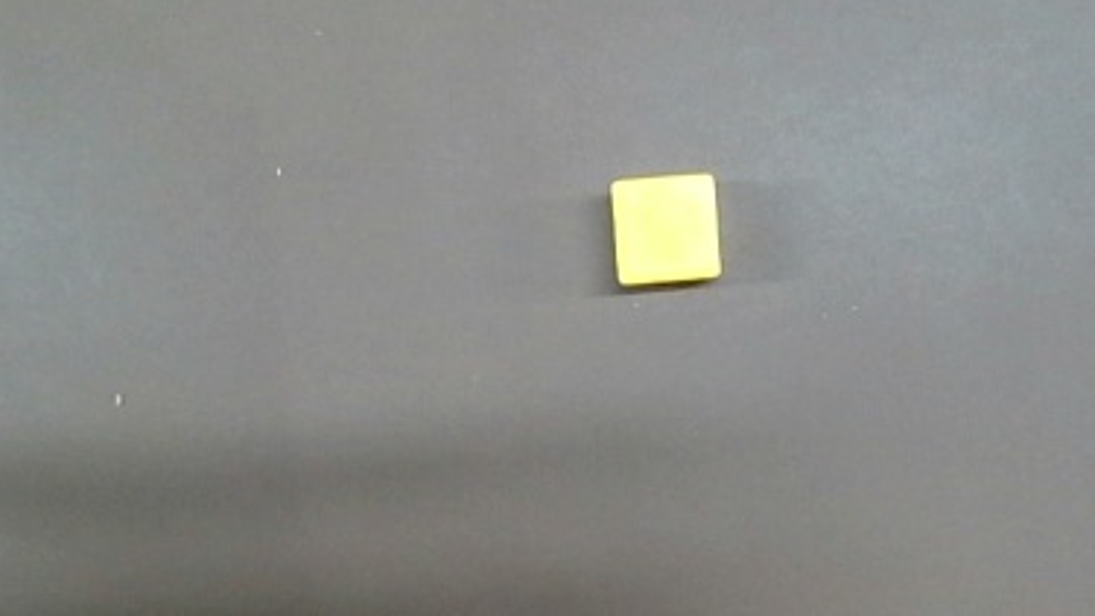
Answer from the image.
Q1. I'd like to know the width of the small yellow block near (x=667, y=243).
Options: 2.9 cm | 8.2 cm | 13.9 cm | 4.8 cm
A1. 4.8 cm

